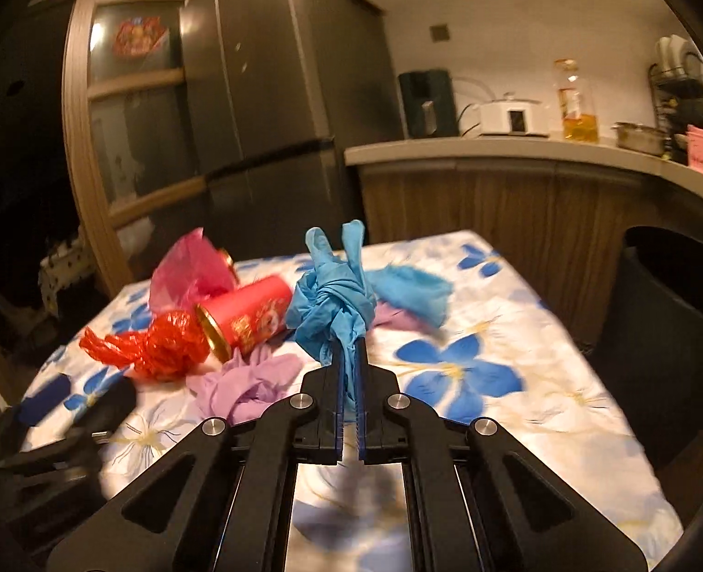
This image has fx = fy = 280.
From this vantage point, how far off is the knotted blue glove at column 338, row 298? A rough figure will do. Reply in plain English.
Answer:
The depth of the knotted blue glove at column 338, row 298 is 13 cm.
Give me the depth of the spot at column 401, row 410. A rough figure will do. Reply in plain English.
Answer:
The picture puts the spot at column 401, row 410 at a depth of 8 cm.
distance from camera to the spot at column 429, row 98? A rough figure will do. Reply in plain English.
Answer:
Along the camera's viewing axis, the spot at column 429, row 98 is 86 cm out.
In this photo, does the spot at column 321, row 223 lie less than 50 cm from the point the shot was taken from? Answer yes or no.
Answer:
No
Are the camera and the spot at column 175, row 215 separated by more than 200 cm? Answer yes or no.
Answer:
No
Distance from camera to the spot at column 464, row 460: does it exceed 10 cm? Answer yes or no.
Answer:
No
